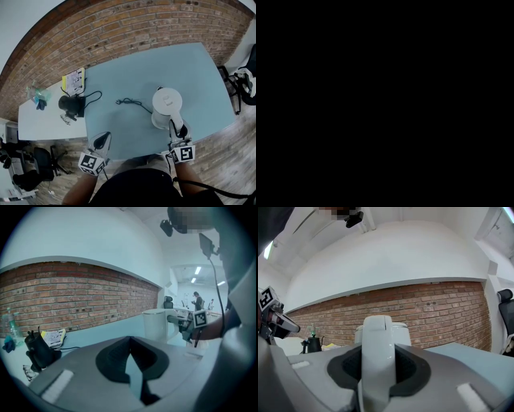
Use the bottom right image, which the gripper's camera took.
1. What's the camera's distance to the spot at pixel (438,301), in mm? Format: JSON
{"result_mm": 680}
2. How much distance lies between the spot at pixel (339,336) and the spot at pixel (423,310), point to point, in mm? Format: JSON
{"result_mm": 1017}
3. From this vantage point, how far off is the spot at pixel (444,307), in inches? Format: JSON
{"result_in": 25.9}
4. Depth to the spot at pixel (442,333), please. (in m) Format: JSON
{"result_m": 0.611}
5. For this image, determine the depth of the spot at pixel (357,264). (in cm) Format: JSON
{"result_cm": 77.6}
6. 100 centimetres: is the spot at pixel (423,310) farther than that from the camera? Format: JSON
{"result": false}
